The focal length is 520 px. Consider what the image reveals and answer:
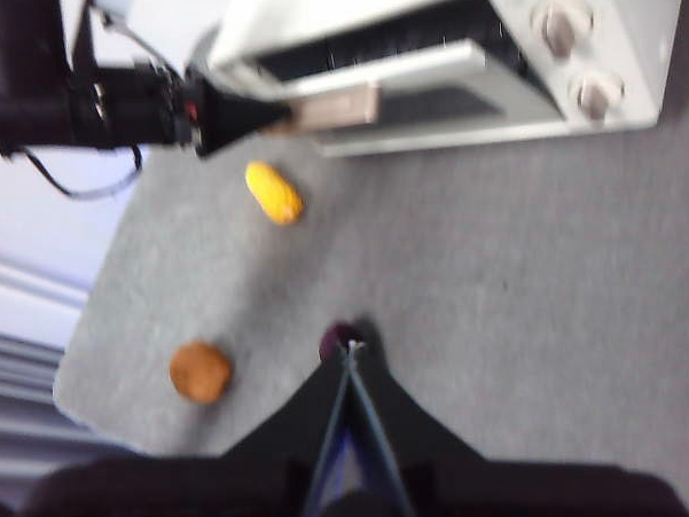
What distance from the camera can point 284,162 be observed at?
0.710 m

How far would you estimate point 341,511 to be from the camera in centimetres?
8.4

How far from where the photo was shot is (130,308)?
0.823 m

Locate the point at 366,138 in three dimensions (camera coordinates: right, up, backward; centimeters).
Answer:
(2.3, 12.9, -55.4)

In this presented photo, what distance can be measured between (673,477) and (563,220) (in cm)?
20.3

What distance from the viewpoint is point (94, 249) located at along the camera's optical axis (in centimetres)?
141.5

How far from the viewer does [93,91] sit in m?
0.383

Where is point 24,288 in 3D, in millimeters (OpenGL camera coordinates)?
(-851, -79, -1400)

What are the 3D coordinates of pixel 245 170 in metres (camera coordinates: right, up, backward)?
(-0.145, 0.131, -0.766)

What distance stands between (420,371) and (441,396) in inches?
1.21

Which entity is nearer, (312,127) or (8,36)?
(8,36)

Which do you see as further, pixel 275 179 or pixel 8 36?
pixel 275 179

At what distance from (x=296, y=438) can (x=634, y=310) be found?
363 mm

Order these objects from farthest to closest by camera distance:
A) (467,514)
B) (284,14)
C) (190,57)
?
(190,57)
(284,14)
(467,514)

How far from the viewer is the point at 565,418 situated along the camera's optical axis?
1.236 ft

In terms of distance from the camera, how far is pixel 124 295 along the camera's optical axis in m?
0.852

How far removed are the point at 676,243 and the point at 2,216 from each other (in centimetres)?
139.0

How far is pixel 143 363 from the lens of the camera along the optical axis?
2.440 ft

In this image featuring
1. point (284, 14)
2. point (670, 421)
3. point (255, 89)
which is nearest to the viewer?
point (670, 421)

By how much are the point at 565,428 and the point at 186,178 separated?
701 millimetres

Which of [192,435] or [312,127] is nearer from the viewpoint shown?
[312,127]

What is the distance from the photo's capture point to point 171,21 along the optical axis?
3.426 ft

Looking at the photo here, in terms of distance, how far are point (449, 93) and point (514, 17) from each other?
3.90 inches
